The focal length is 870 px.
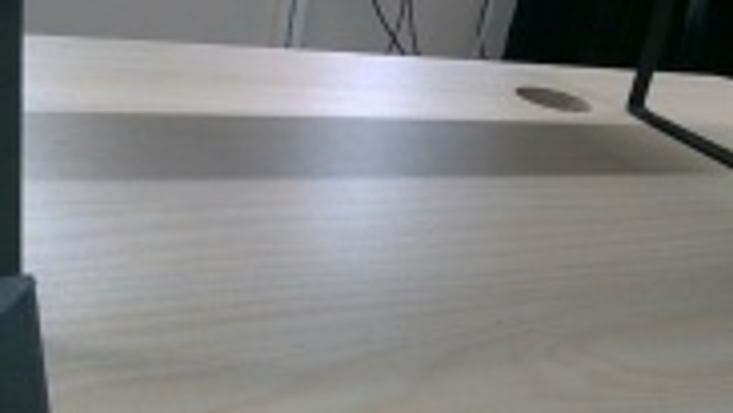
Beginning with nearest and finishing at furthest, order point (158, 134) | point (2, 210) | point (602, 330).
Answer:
point (2, 210) → point (602, 330) → point (158, 134)

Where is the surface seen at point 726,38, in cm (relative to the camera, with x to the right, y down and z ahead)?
(54.7, -25.5, 134.7)

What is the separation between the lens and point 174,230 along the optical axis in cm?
34.2

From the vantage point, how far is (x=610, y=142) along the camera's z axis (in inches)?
21.80

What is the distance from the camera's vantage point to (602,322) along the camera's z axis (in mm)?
325

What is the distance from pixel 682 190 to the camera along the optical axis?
493 millimetres

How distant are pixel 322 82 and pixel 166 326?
32.0 centimetres

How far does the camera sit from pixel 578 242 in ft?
1.306

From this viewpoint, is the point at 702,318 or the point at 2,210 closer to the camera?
the point at 2,210

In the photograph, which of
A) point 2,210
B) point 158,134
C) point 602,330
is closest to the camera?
point 2,210

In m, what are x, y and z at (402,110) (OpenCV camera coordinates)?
(0.022, -0.059, 0.543)

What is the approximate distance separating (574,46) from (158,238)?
127.6cm

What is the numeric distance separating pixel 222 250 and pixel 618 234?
0.631 ft

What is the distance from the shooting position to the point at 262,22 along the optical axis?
1638 millimetres

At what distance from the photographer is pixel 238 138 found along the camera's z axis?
451 millimetres

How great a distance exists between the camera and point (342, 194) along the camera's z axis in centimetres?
40.4

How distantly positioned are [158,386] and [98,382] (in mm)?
17

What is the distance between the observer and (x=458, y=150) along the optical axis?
0.492 m

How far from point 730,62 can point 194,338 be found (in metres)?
1.258

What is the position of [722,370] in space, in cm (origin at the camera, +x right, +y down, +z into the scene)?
(12.6, 5.8, 30.6)

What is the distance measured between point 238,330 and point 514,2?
168.9cm

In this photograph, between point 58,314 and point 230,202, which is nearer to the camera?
point 58,314

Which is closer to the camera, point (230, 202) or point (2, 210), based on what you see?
point (2, 210)
